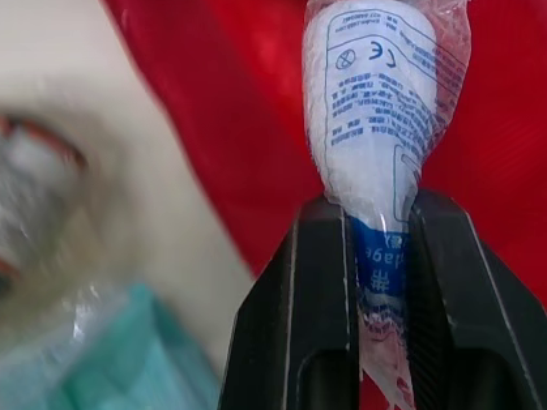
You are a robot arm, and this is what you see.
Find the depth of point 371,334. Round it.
8 centimetres
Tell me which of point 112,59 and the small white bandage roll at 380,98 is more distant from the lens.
Point 112,59
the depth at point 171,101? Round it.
15 centimetres
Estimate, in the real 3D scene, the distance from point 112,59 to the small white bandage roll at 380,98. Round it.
10 centimetres
